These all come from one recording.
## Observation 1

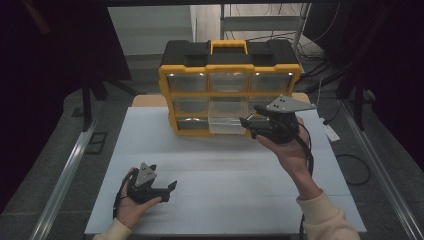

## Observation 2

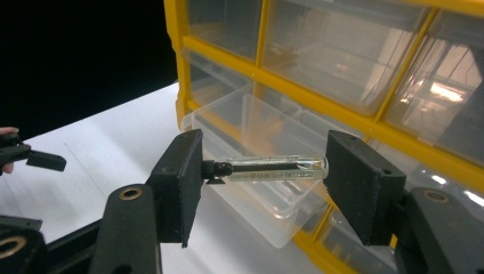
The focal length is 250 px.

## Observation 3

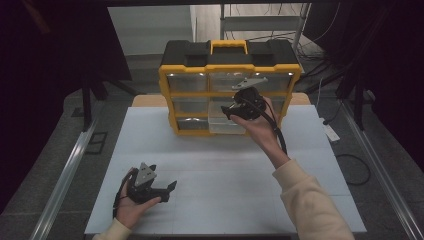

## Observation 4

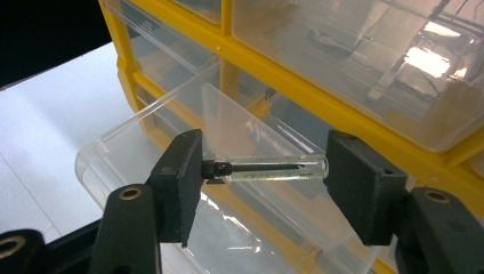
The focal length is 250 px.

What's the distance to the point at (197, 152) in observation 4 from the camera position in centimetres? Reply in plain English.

From where the picture was taken, the point at (197, 152) in observation 4 is about 9.0 cm away.

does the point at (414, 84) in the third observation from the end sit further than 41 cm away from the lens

no

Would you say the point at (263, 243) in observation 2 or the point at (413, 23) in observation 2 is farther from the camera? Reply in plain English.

Comparing the point at (413, 23) in observation 2 and the point at (263, 243) in observation 2, the more distant object is the point at (263, 243) in observation 2.

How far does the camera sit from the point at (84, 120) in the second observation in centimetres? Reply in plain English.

The point at (84, 120) in the second observation lies at roughly 49.9 cm from the camera.

